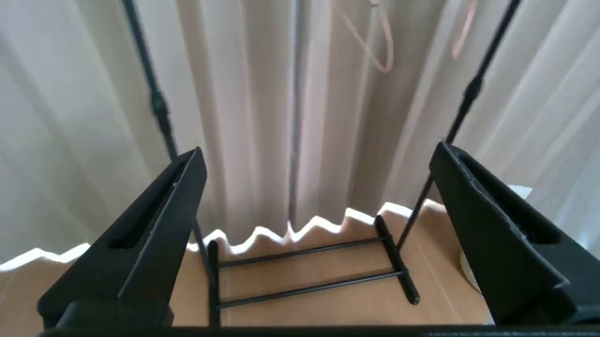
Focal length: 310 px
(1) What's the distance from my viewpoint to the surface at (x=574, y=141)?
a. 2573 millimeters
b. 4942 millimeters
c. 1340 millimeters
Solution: c.
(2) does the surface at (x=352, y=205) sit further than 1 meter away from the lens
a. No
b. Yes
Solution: b.
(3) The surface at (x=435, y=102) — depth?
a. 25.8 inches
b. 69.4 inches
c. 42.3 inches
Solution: c.
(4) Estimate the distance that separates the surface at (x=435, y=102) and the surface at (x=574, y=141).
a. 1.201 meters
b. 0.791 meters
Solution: b.
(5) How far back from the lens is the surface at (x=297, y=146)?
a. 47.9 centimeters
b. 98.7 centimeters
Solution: b.
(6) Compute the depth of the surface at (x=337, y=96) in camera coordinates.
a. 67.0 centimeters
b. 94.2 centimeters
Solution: b.
